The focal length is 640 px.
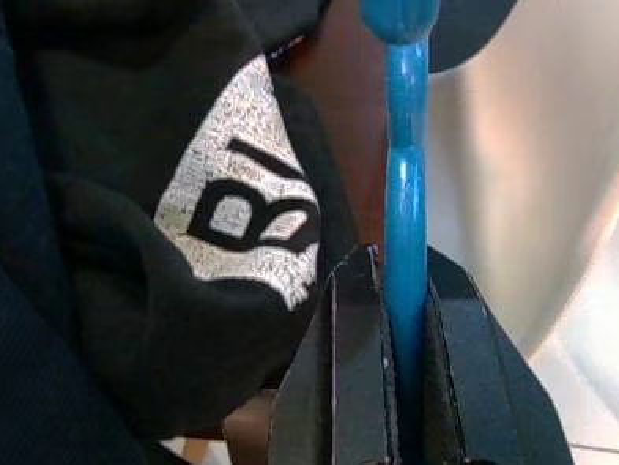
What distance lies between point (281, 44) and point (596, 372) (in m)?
0.823

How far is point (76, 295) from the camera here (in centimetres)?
15.6

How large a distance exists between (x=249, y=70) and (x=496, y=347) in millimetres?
142

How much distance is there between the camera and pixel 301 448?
0.071 metres

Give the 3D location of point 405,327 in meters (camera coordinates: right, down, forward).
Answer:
(0.013, 0.012, 0.086)

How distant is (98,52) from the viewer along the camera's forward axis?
0.210m

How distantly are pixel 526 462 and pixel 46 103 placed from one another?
7.39 inches

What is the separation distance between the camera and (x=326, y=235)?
0.198m

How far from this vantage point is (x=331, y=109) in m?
0.253

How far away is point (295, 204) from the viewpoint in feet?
0.593

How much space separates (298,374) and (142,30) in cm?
16.1

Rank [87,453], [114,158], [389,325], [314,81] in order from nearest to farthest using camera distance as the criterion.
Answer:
1. [389,325]
2. [87,453]
3. [114,158]
4. [314,81]

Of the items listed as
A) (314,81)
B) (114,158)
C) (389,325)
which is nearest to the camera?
(389,325)

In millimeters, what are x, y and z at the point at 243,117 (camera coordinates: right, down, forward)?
(-20, -35, 191)

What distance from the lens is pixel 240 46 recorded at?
0.200m

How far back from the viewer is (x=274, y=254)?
16.7 centimetres

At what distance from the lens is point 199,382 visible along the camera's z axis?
0.150 m

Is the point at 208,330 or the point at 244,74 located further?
the point at 244,74

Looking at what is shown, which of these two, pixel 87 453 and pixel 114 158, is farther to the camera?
pixel 114 158

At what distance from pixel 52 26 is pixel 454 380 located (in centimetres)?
18.9

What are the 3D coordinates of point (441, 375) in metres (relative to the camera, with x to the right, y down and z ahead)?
(0.016, 0.017, 0.077)

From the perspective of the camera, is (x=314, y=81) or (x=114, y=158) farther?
(x=314, y=81)
